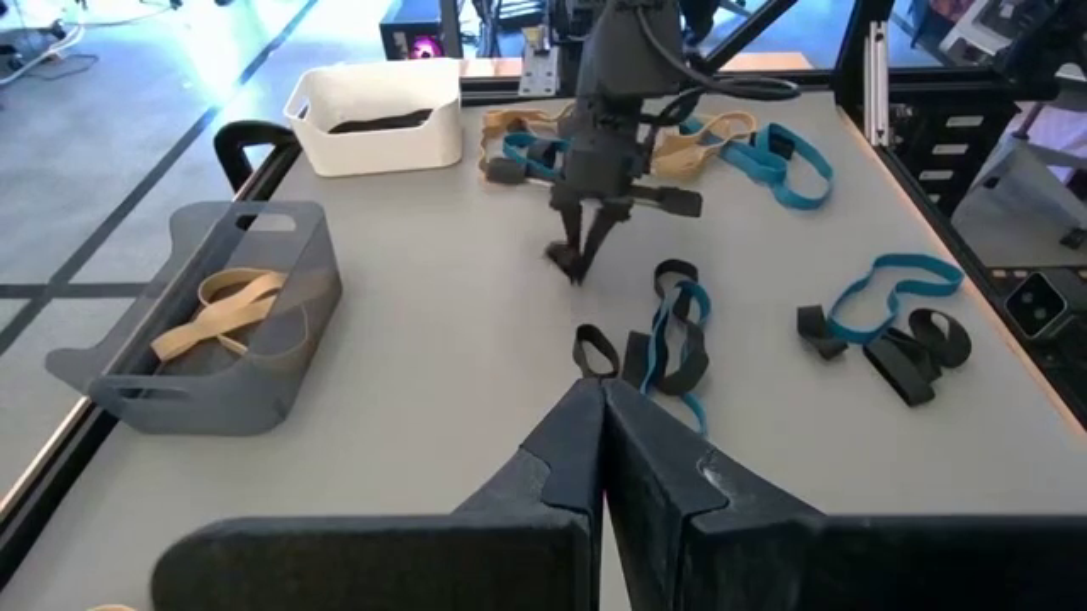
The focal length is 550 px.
The white basket at <364, 92> would fall on which page of a book spread, right or left, if the image is printed as-is?
Left
Which side should I shove the dark grey basket at <213, 392> from, right or left, so it slides out of the frame across the closer side edge?
Right
